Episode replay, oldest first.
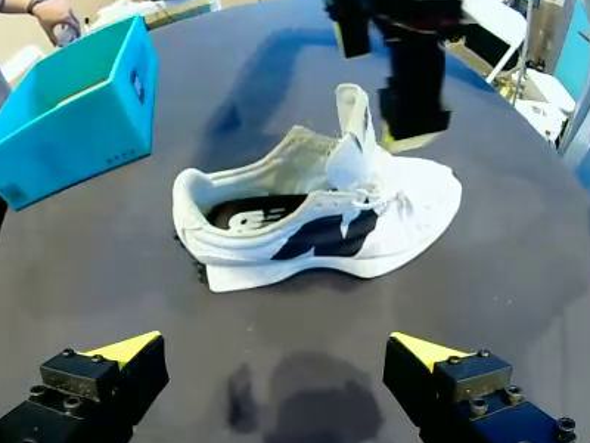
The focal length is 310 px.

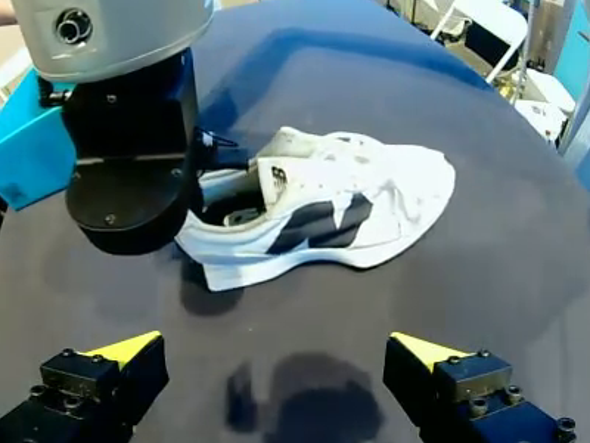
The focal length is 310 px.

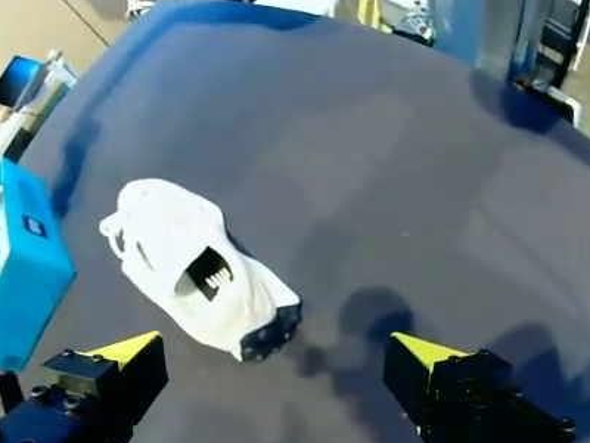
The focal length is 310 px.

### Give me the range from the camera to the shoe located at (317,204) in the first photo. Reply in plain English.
It's about 238 mm away.

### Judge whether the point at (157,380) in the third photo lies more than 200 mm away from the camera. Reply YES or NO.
NO

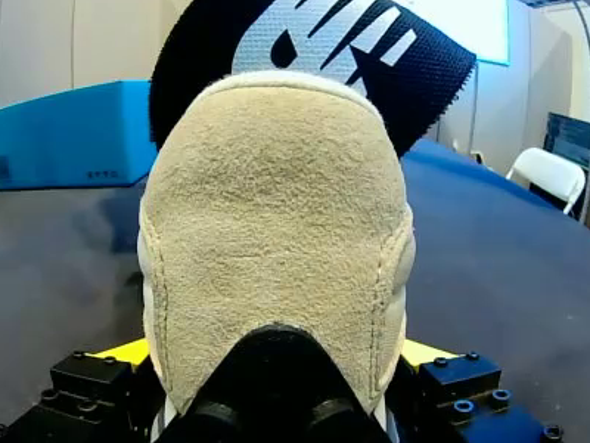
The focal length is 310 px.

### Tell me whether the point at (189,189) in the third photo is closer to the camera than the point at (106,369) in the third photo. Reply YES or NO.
NO

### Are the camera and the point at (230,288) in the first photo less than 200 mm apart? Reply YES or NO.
NO

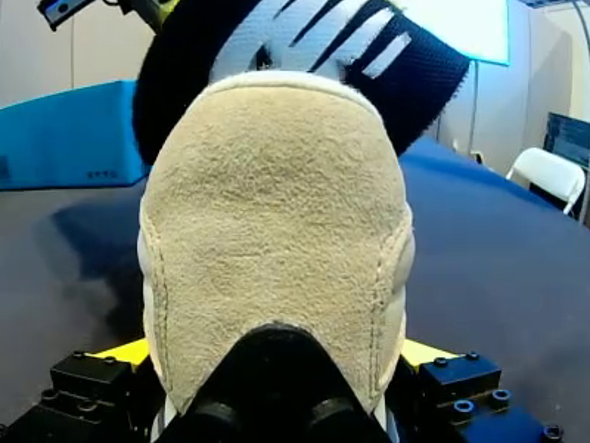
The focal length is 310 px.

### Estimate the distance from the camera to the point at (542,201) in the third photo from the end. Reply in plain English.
Approximately 275 mm.

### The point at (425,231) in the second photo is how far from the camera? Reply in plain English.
I'd say 328 mm.

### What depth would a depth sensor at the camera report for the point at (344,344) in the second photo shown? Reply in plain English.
The camera is 269 mm from the point at (344,344) in the second photo shown.

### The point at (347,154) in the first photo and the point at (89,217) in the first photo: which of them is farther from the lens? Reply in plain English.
Probably the point at (89,217) in the first photo.

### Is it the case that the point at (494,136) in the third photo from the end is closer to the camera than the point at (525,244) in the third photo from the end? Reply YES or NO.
NO

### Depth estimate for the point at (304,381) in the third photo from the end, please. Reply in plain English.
It's about 288 mm away.

